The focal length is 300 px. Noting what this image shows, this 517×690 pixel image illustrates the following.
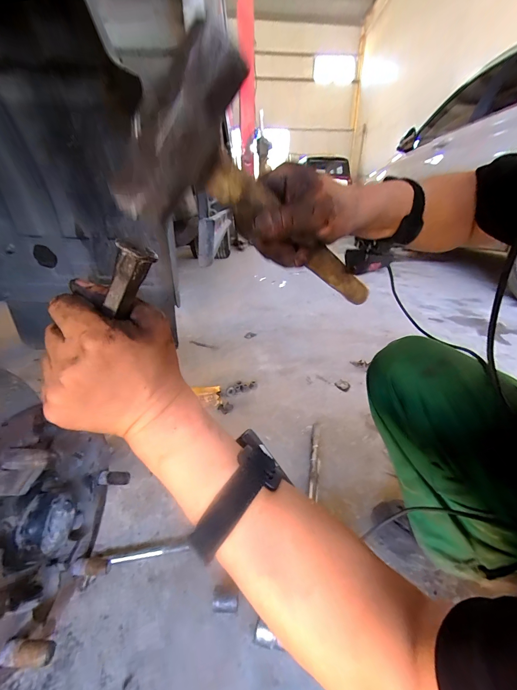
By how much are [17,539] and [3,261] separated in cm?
59.2

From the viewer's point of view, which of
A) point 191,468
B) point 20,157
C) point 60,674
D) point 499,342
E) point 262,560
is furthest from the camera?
point 499,342

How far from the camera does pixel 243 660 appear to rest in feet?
1.39

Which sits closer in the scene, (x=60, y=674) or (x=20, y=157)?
(x=60, y=674)

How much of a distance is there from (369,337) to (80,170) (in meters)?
1.25

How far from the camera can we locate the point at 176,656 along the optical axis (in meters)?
0.42

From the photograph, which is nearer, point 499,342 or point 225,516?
point 225,516

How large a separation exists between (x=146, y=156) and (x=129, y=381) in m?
0.14

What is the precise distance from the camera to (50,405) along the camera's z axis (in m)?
0.19

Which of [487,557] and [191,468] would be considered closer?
[191,468]

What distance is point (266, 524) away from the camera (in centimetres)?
19.1

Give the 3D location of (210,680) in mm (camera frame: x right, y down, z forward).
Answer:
(-66, 460, 406)

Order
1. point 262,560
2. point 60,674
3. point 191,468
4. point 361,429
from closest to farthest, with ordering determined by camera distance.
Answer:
1. point 262,560
2. point 191,468
3. point 60,674
4. point 361,429

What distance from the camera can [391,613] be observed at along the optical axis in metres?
0.16

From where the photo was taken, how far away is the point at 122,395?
0.20 meters

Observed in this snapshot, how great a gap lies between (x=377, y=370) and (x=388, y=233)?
0.581 ft

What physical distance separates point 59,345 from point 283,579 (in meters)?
0.20

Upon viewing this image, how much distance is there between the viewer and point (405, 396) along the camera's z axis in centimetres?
36.7

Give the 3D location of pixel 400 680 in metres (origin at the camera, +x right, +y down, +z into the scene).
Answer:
(0.068, 0.161, 0.143)

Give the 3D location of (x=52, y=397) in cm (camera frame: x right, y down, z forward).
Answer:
(-13.0, 3.3, 18.7)

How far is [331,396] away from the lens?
3.179 ft

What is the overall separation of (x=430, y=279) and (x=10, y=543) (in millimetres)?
2028

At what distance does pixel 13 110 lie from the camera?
0.44 m
